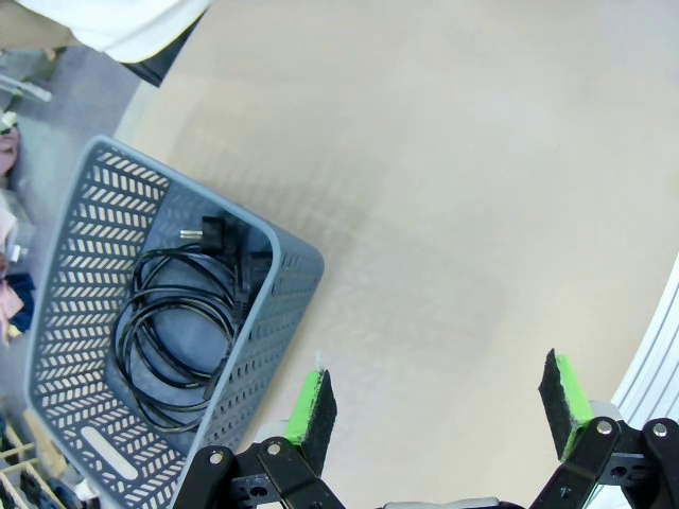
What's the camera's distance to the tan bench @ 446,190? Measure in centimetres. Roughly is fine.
33 centimetres
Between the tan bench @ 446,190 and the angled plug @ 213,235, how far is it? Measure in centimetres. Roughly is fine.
21 centimetres
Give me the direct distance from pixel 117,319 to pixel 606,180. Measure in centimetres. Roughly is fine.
53 centimetres
